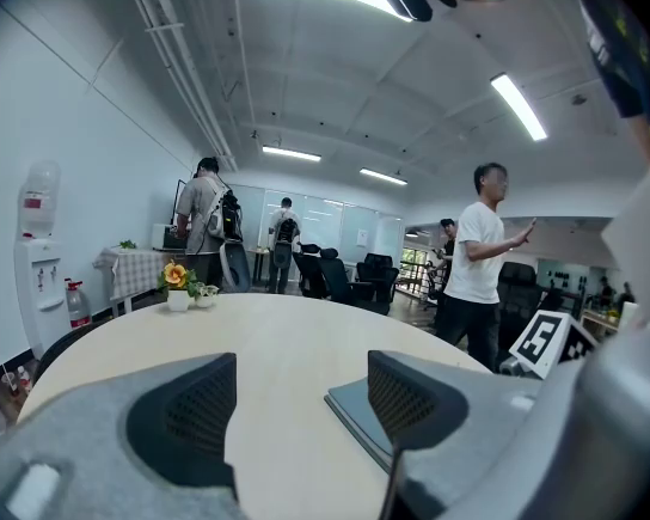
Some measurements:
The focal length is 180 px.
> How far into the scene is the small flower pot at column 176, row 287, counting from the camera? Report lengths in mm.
~402 millimeters
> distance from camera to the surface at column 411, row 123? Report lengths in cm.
~301 centimeters
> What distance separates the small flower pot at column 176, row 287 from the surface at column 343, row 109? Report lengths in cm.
~398 centimeters
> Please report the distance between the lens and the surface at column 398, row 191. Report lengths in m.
~5.38 meters
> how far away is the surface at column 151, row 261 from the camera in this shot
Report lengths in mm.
~1125 millimeters
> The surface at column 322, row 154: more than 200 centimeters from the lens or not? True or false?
true
